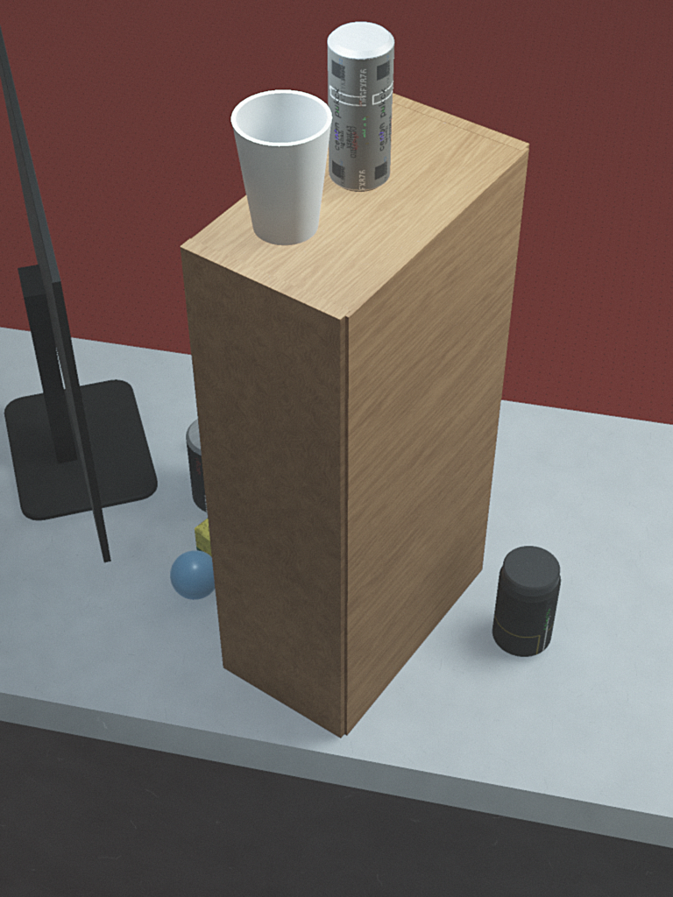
Is the camera closer to the can at (360, 105) than to the monitor at (104, 401)? (Y/N) Y
how far is it the monitor at (104, 401) to the jar at (526, 601) The distance is about 2.2 feet.
Tell me which of the surface at (514, 358) and the ball at (193, 575) sits nearer to the lens. The ball at (193, 575) is closer.
